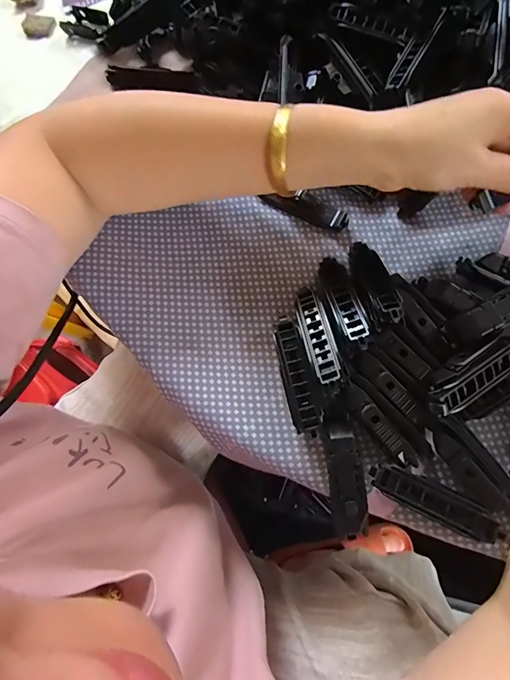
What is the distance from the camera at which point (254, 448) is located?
271 mm

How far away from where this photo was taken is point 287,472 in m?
0.267

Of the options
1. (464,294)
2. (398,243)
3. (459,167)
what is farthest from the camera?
(398,243)

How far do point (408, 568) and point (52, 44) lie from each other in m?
0.682

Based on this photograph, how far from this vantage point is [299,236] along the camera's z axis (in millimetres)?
295

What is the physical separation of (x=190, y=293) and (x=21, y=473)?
0.149m

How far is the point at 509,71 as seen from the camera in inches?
10.38

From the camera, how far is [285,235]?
0.969 ft

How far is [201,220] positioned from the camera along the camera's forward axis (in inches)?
12.13

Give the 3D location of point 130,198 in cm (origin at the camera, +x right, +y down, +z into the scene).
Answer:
(-8.3, -9.7, 26.6)

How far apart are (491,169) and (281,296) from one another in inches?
6.19

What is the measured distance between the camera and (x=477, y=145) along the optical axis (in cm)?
19.7

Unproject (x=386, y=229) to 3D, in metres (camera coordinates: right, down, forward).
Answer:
(0.105, -0.088, 0.292)

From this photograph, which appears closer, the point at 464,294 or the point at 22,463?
the point at 22,463

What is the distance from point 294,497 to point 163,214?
0.850m

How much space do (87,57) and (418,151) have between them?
0.314 metres

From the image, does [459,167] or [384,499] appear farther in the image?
[384,499]

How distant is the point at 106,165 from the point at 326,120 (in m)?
0.138

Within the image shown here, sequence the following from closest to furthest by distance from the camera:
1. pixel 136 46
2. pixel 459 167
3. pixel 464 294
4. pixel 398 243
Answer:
pixel 459 167, pixel 464 294, pixel 398 243, pixel 136 46

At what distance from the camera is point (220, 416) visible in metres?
0.277

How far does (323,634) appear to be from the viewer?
33.1 centimetres

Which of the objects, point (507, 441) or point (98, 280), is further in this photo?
point (98, 280)

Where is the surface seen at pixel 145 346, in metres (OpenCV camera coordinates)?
(-0.079, 0.004, 0.293)
